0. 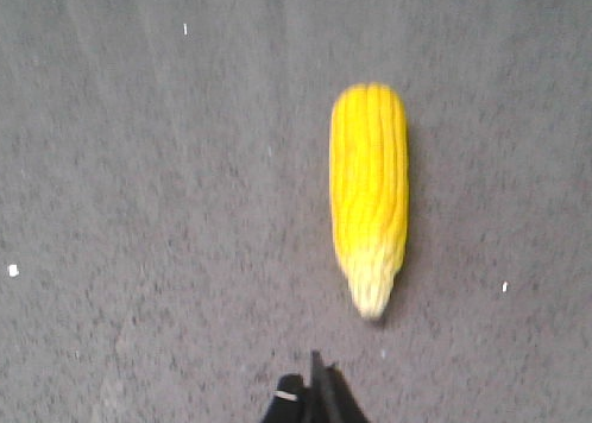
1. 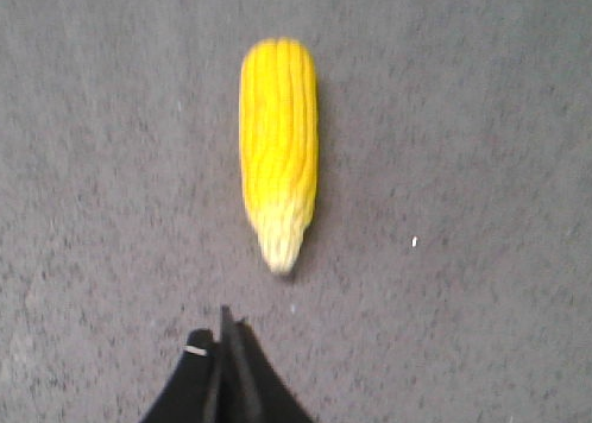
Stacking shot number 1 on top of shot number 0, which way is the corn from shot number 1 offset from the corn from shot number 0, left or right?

left

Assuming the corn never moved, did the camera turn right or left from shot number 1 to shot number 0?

left

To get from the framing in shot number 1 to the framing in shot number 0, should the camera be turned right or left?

left

